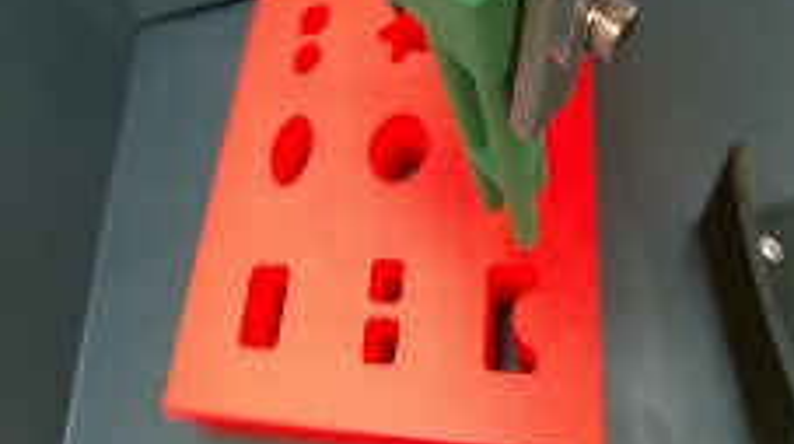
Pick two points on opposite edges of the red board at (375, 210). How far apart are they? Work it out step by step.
Physical size ≈ 22.8 cm
Endpoints: (216, 190), (597, 238)
Size in pixels = √((597 − 216)² + (238 − 190)²) = 384 px
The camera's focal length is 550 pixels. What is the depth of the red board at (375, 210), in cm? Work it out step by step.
Distance = focal length × physical size / size in pixels = 550 × 22.8 / 384 = 32.7 cm
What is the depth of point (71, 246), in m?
0.38
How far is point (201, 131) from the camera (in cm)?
42.4
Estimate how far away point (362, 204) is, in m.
0.32
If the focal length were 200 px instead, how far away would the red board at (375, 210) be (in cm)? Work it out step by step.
Distance = focal length × physical size / size in pixels = 200 × 22.8 / 384 = 11.9 cm
